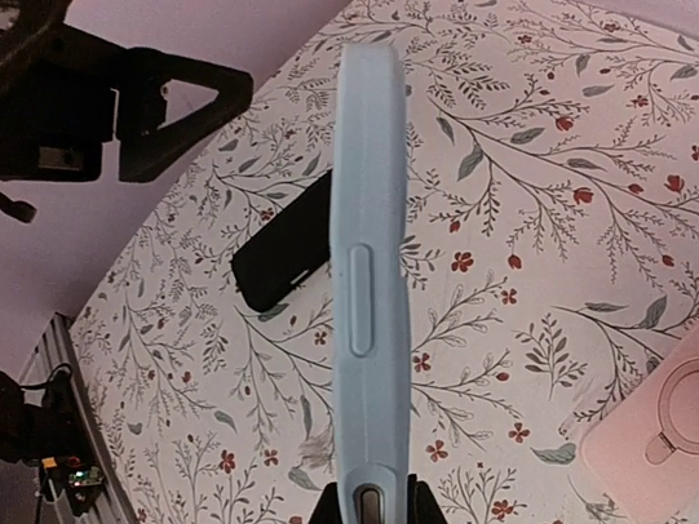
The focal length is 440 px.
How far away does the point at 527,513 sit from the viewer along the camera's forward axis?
22.0 centimetres

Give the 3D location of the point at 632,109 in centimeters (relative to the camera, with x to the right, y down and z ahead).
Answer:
(23.3, -13.0, 29.9)

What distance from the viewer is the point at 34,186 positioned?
1.580 feet

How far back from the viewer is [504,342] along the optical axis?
275mm

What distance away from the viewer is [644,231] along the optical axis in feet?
0.846

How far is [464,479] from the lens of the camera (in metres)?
0.248

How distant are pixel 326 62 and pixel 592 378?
46.3 centimetres

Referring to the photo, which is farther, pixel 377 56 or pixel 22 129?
pixel 22 129

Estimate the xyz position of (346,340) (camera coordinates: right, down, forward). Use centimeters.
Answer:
(0.0, 1.2, 6.6)

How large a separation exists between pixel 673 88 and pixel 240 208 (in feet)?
1.443

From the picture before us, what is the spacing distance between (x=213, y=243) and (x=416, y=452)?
303mm

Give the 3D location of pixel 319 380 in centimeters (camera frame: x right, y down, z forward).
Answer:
(-2.3, 9.0, 32.7)

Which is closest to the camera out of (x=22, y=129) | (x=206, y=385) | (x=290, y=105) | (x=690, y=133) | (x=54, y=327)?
(x=22, y=129)

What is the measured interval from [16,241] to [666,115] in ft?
2.491

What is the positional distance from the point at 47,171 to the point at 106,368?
14.89 inches

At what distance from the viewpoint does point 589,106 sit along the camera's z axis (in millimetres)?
319

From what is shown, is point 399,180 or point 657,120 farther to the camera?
point 657,120

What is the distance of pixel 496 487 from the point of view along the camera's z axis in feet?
0.775

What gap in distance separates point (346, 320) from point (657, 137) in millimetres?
340

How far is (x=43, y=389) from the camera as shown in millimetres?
501

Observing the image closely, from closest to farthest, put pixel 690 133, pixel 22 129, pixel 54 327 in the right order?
pixel 22 129 → pixel 690 133 → pixel 54 327

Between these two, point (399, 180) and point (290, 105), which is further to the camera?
point (290, 105)

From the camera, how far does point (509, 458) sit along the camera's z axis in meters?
0.241
